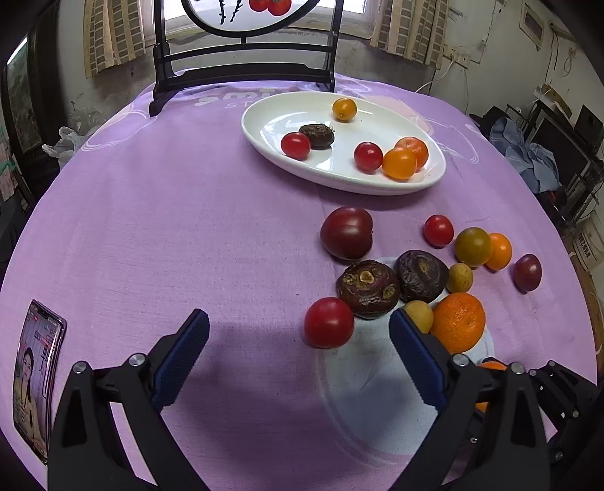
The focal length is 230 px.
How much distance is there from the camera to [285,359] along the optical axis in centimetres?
13.2

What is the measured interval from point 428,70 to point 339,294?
1.25 m

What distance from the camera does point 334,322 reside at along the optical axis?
12.4cm

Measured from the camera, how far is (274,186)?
21.6 cm

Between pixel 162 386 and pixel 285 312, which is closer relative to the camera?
pixel 162 386

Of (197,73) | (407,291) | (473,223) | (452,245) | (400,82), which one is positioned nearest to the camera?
(407,291)

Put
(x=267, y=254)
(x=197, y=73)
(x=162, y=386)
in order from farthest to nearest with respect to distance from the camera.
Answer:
(x=197, y=73) → (x=267, y=254) → (x=162, y=386)

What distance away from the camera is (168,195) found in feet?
0.65

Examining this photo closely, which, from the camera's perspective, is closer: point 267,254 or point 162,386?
point 162,386

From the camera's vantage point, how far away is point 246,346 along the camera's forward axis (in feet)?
0.44

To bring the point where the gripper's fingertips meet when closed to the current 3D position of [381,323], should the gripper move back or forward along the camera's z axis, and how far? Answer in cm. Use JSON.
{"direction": "forward", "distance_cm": 2.0}

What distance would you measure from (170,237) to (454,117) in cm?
64.4

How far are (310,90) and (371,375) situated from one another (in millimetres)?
481

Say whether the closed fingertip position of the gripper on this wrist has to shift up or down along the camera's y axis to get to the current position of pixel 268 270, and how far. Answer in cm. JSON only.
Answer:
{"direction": "up", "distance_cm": 1.9}

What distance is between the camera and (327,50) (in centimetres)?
31.8

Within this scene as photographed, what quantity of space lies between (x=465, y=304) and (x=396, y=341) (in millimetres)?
69

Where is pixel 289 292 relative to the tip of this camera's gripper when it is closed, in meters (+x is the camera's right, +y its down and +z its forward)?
(-0.006, -0.004, 0.027)

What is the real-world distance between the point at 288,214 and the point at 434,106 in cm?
54.6

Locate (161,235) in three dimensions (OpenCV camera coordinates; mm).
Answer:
(-117, -11, 173)

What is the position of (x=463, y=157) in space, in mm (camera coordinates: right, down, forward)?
(287, -159, 306)

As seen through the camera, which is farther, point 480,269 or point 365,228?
point 480,269

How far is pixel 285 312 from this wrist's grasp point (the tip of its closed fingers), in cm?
2.2

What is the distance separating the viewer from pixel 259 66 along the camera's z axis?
1.152ft

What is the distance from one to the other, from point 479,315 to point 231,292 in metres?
0.18

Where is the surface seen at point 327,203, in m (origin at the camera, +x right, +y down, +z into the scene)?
(0.027, -0.042, 0.210)

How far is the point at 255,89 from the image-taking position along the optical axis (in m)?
0.38

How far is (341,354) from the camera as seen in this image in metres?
0.14
